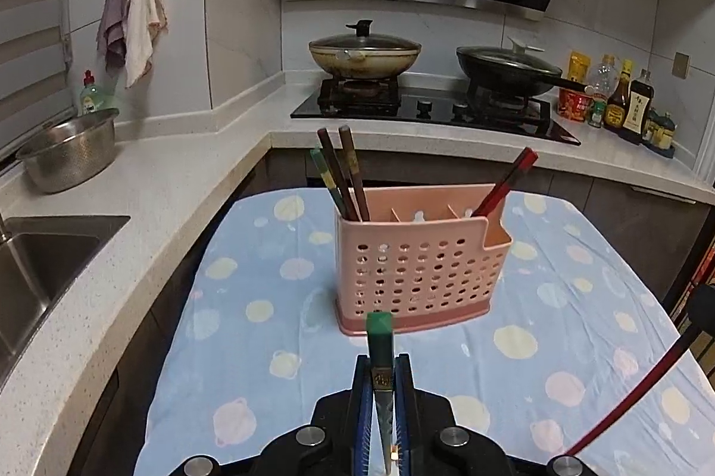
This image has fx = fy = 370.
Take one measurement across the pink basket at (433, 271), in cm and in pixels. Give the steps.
Real size ≈ 15.8 cm
Edges: (420, 187), (426, 328)
Size in the image = √((426 − 420)² + (328 − 187)²) = 141 px
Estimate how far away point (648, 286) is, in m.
1.023
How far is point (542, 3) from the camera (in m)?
0.906
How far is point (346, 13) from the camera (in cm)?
105.8
